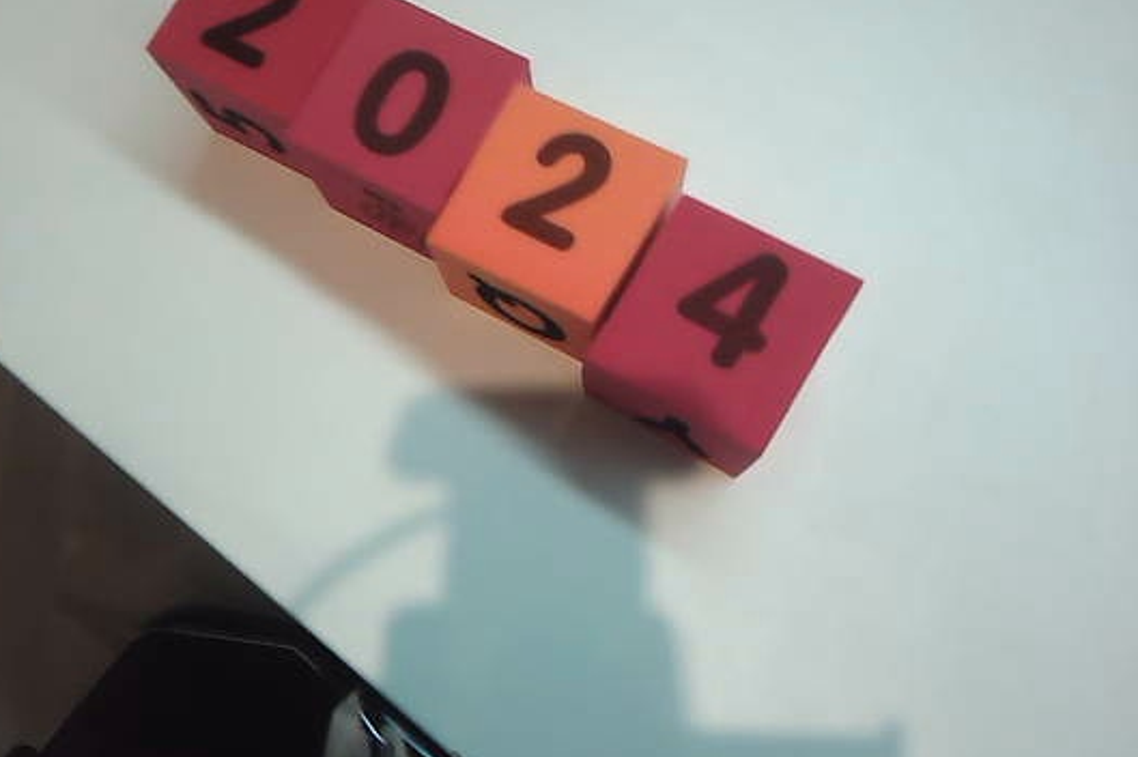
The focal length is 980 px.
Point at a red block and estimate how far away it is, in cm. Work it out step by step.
Location: (723, 317)
Endpoints: (660, 429), (771, 237)
Size in pixels = sqrt((771 - 660)^2 + (429 - 237)^2) = 222 px
Real size: about 5.9 cm
Distance = focal length * real size / size in pixels = 980 * 5.9 / 222 = 26.0 cm
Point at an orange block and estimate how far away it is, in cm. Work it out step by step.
Location: (547, 220)
Endpoints: (495, 312), (605, 122)
Size in pixels = sqrt((605 - 495)^2 + (312 - 122)^2) = 220 px
Real size: about 6.2 cm
Distance = focal length * real size / size in pixels = 980 * 6.2 / 220 = 27.6 cm
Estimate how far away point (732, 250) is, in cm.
24.8
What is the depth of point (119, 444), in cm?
31.1
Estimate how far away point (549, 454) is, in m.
0.29
